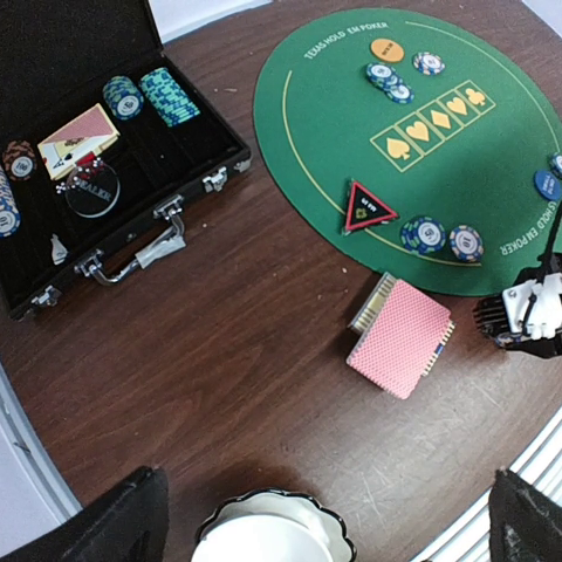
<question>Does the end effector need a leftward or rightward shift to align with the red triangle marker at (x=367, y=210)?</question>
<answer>right</answer>
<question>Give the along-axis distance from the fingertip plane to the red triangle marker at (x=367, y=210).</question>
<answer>about 13.8 in</answer>
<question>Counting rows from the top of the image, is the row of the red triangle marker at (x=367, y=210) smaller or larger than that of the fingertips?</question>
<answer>smaller</answer>
